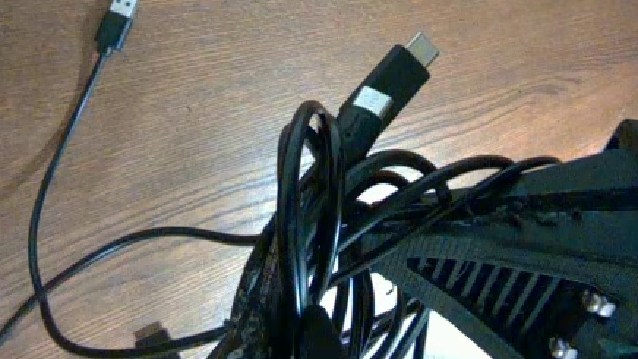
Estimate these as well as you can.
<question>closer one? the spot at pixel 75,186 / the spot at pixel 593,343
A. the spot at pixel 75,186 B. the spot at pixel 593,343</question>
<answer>B.</answer>
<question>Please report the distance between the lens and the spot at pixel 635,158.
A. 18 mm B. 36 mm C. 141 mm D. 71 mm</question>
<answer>C.</answer>
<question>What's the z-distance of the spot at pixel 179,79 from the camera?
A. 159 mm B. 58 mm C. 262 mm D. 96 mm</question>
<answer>C.</answer>
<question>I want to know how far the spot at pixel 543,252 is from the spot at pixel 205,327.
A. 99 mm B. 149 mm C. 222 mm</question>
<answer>C.</answer>
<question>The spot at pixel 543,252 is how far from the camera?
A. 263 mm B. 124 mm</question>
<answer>B.</answer>
